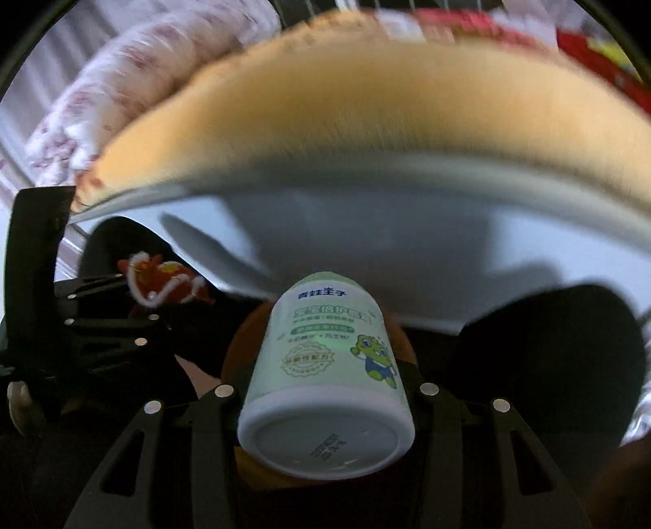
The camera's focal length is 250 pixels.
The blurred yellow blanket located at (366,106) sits 10.4 centimeters from the camera.
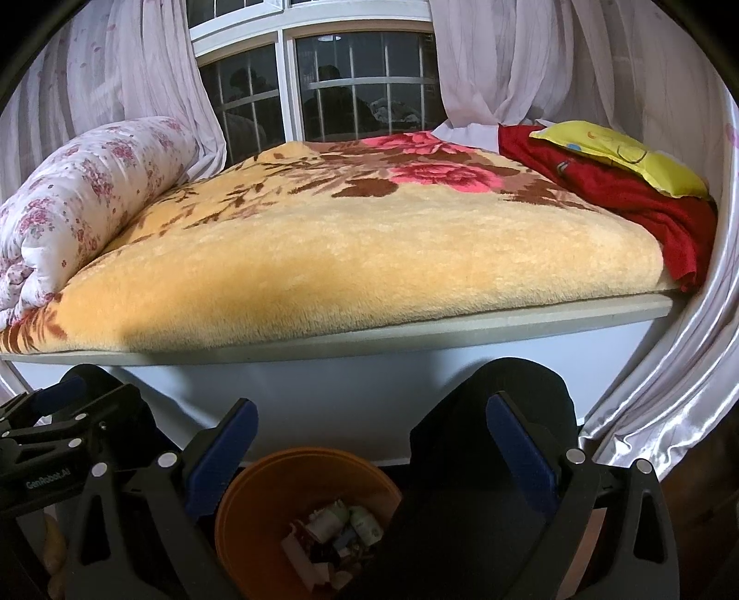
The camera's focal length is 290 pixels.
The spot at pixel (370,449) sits 43.2 centimeters from the camera.
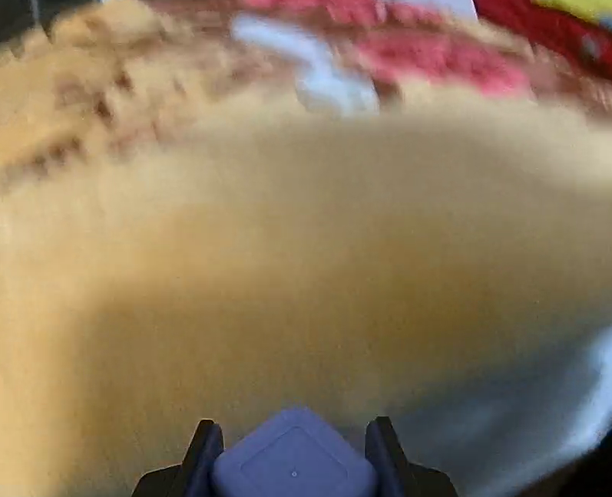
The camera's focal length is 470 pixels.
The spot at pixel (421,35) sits 57.9 centimeters from the camera.
